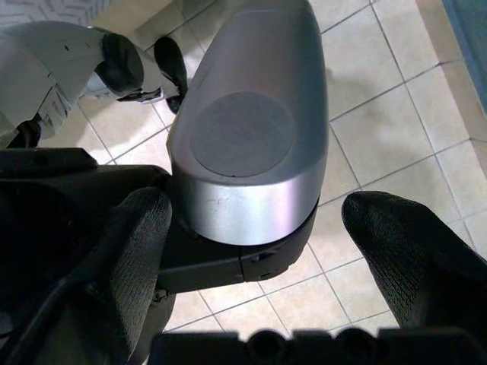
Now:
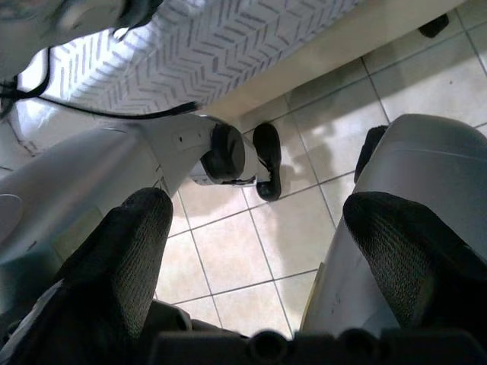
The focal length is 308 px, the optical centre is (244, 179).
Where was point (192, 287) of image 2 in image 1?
hidden
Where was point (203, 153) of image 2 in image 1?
[97, 64]
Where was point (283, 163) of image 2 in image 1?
[189, 76]
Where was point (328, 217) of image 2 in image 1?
hidden
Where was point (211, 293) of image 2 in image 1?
hidden
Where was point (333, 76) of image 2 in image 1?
out of view
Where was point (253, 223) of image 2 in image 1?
hidden
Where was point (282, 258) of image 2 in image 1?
hidden
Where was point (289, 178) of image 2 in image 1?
hidden
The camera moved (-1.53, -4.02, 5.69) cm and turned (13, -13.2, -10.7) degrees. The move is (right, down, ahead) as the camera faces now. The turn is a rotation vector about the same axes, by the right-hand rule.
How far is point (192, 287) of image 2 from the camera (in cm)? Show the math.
In image 1: hidden, so can't triangulate
Depth by eye ≈ 81.8 cm
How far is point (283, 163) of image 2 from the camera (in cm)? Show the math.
In image 1: (189, 76)
Lens distortion: small
With the camera's turn undone = (189, 76) rotated by (-13, 13.2, 10.7) degrees = (274, 148)
Shift in y = 148 - 163 = -15 px
Pixels from centre = 148 - 179 = -31 px
Depth = (focal length * move down - pixels from centre * move ahead) / shift = (308 * (-4.02) - (-31) * 5.69) / (-15) = (-1238.16 - (-176.39)) / (-15) = -1061.77 / (-15) = 70.8 cm
